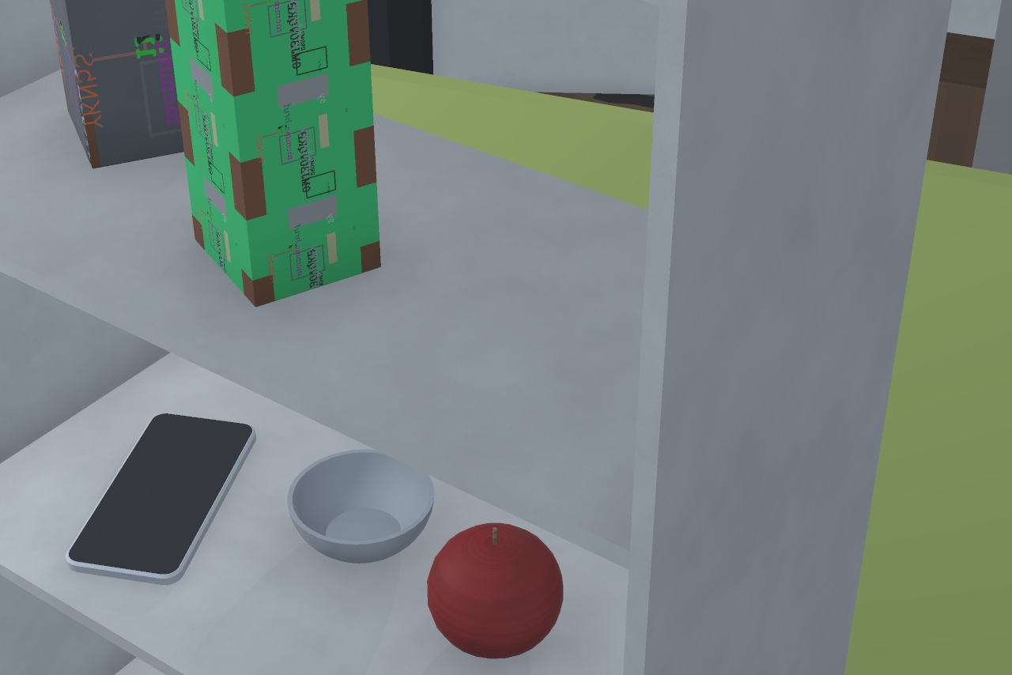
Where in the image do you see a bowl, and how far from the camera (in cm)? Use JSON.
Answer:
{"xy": [360, 505], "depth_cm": 103.6}

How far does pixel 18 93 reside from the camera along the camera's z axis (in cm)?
98.1

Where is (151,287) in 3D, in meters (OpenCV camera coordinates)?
(-0.170, -0.024, 0.812)

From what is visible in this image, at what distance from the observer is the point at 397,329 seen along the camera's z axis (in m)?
0.78

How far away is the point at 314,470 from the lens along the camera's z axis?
1024 mm

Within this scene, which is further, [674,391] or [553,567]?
[553,567]

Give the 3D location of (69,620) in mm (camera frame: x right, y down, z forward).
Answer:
(-307, 199, 1187)

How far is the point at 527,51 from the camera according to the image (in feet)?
12.63

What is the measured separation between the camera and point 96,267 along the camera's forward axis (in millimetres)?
827

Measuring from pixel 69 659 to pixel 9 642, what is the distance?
68mm

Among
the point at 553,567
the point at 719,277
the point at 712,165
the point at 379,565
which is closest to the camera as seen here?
the point at 712,165

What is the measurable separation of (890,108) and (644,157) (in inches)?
25.30

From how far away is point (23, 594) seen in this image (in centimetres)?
113.8

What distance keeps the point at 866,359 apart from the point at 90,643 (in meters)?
0.67

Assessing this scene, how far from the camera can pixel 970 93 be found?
9.467 feet

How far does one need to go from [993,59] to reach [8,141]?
1.62m

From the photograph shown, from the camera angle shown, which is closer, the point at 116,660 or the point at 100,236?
the point at 100,236

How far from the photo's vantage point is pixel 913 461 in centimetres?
140.3
